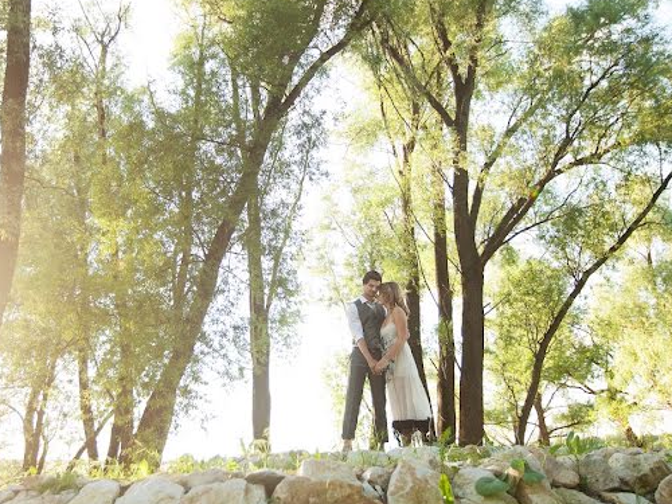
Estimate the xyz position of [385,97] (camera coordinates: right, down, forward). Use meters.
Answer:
(1.15, -3.74, 15.49)

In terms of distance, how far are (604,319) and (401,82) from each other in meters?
11.0

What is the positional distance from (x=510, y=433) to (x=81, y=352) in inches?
563

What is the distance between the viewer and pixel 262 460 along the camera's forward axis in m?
5.73

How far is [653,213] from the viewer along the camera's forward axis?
15745mm

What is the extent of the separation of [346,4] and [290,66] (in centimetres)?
190

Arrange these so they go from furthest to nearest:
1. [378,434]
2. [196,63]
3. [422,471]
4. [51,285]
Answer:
[196,63]
[51,285]
[378,434]
[422,471]

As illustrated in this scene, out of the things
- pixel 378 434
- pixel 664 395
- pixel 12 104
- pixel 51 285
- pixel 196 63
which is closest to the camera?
pixel 378 434

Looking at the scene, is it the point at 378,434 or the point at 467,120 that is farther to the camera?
the point at 467,120

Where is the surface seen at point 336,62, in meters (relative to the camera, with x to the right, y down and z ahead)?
(-0.01, -4.58, 15.40)

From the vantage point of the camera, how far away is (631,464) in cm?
512

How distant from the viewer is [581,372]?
19924 mm

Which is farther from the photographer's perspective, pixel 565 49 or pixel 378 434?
pixel 565 49

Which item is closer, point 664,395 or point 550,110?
point 550,110

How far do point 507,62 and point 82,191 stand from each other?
9302 mm

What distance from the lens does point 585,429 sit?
2057 centimetres

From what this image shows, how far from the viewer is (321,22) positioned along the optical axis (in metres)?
12.2

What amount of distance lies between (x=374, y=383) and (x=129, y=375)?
4912mm

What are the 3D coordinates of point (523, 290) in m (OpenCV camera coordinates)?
(4.55, 0.94, 16.15)

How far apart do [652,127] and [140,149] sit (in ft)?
31.8

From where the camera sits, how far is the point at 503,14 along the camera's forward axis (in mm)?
13460

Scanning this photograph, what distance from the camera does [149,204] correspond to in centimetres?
1086

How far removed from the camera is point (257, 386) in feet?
44.9
